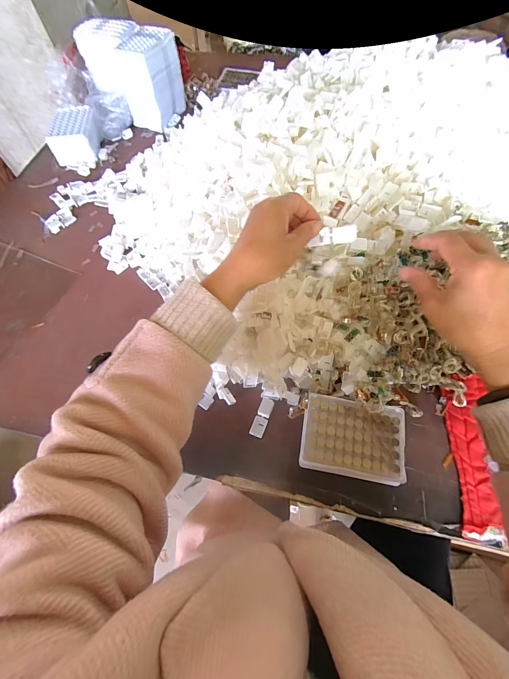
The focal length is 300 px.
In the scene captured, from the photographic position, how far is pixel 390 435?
39.5cm

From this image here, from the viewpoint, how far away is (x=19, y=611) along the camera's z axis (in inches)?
6.45

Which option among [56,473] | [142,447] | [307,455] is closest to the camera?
[56,473]

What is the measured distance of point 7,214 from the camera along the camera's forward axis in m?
0.680

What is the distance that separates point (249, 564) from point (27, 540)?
14.9 cm

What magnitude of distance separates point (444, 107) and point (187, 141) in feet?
1.422

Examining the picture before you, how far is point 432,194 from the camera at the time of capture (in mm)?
456

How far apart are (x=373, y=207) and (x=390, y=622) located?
1.633ft

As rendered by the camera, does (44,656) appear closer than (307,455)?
Yes

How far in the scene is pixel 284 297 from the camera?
427 millimetres

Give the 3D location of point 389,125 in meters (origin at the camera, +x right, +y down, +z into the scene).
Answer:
(0.211, -0.335, 0.476)

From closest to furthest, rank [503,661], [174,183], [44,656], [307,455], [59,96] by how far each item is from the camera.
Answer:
[44,656] < [503,661] < [307,455] < [174,183] < [59,96]

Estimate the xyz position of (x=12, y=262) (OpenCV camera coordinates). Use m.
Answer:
(-0.483, -0.153, 0.606)

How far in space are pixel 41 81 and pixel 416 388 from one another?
123.9 centimetres

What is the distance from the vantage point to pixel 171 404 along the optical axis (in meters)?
0.273

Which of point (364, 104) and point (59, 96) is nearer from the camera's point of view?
point (364, 104)

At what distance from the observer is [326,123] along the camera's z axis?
1.517ft

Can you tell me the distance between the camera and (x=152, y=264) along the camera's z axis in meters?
0.575

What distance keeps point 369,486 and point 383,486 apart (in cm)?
1.8

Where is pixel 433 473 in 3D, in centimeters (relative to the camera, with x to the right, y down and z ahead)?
(23.6, 17.7, 40.2)

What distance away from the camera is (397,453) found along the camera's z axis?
1.264 feet

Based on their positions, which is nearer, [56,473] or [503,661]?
[503,661]

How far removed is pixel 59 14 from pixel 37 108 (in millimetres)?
265
